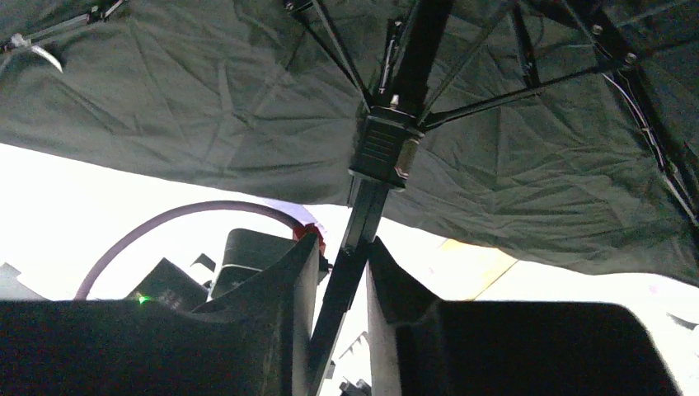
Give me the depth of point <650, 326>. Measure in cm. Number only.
45.7
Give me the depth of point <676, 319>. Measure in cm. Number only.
44.2
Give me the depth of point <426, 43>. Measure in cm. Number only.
12.2
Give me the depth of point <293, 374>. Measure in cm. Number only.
7.8
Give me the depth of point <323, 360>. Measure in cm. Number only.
12.3
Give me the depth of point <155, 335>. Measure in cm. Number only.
3.2
